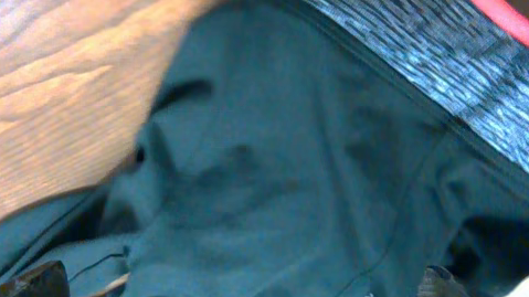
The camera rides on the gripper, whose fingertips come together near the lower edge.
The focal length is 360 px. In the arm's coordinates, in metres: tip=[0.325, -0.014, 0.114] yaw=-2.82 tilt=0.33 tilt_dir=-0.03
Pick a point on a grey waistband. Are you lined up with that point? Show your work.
Grey waistband: at (397, 3)
Going straight down, the gripper lands at: (309, 158)
Error right in the picture: about 0.037 m
Error up in the picture: about 0.082 m
Picture right, in the arm's axes = (cos(yaw), sin(yaw)) = (cos(-2.82), sin(-2.82)) = (-0.949, -0.316)
Picture up, in the arm's axes = (-sin(yaw), cos(yaw)) = (0.316, -0.949)
Move = error right * picture right + error up * picture up = 0.037 * (-0.949, -0.316) + 0.082 * (0.316, -0.949) = (-0.009, -0.090) m
New position = tip + move = (0.325, -0.014) + (-0.009, -0.090) = (0.316, -0.104) m
Length of the move = sqrt((-0.009)^2 + (-0.090)^2) = 0.090 m
Lined up (within 0.02 m)? 0.090 >= 0.02, so no
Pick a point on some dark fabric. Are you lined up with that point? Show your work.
Dark fabric: at (314, 186)
Going straight down, the gripper lands at: (309, 158)
Error right in the picture: about 0.004 m
Error up in the picture: about -0.016 m
Picture right, in the arm's axes = (cos(yaw), sin(yaw)) = (cos(-2.82), sin(-2.82)) = (-0.949, -0.316)
Picture up, in the arm's axes = (-sin(yaw), cos(yaw)) = (0.316, -0.949)
Move = error right * picture right + error up * picture up = 0.004 * (-0.949, -0.316) + (-0.016) * (0.316, -0.949) = (-0.009, 0.014) m
New position = tip + move = (0.325, -0.014) + (-0.009, 0.014) = (0.316, 0.000) m
Length of the move = sqrt((-0.009)^2 + 0.014^2) = 0.017 m
Lined up (within 0.02 m)? 0.017 < 0.02, so yes
